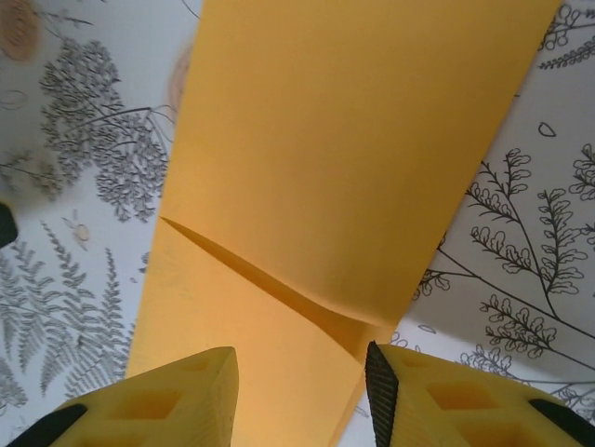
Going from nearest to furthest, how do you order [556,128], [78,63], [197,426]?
[197,426], [556,128], [78,63]

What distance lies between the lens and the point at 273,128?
0.371 ft

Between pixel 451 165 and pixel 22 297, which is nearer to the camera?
pixel 451 165

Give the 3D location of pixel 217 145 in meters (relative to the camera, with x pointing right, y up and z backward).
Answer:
(-0.028, 0.026, -0.122)

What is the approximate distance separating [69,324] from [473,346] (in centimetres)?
18.0

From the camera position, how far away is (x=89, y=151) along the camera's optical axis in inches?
5.82

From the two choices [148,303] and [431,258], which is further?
[148,303]

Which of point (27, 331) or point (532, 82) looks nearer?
point (532, 82)

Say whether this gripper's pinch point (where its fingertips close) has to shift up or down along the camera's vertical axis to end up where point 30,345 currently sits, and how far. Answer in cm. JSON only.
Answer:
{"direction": "down", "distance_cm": 3.1}

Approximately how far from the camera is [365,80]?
99 millimetres

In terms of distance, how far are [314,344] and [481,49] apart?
9.7 cm

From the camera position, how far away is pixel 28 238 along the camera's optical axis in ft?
0.580

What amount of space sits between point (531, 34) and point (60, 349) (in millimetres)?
230

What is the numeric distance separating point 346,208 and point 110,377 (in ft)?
0.476

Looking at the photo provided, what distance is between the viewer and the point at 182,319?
0.144m

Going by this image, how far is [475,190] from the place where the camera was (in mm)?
94

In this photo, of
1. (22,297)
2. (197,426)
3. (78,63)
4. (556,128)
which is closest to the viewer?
(197,426)

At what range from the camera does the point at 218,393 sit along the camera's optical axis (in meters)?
0.073

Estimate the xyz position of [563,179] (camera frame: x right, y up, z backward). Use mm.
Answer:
(63, 10, -86)

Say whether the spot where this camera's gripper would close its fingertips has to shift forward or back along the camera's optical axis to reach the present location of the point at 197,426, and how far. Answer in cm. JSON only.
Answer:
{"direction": "back", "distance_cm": 3.4}

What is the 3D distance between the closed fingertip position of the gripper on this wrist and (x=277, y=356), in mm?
38

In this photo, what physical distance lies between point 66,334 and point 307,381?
0.131 m

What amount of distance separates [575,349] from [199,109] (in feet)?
0.426

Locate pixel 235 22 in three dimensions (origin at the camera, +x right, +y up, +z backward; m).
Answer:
(-0.020, 0.062, -0.111)

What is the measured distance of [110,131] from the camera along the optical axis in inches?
5.56

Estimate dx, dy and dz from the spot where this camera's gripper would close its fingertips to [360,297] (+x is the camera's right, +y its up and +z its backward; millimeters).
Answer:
(17, 13, -18)

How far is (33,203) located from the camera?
0.556 ft
